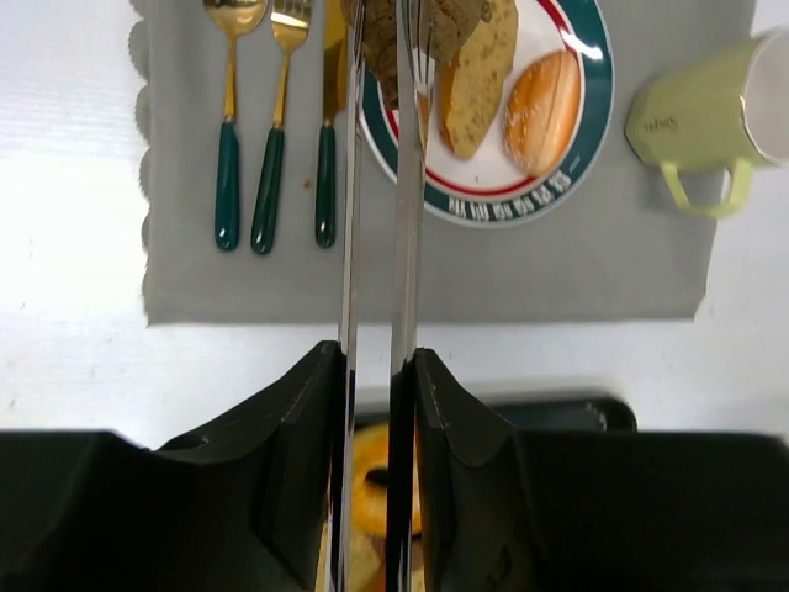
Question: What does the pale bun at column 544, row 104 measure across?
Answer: About 1.9in.

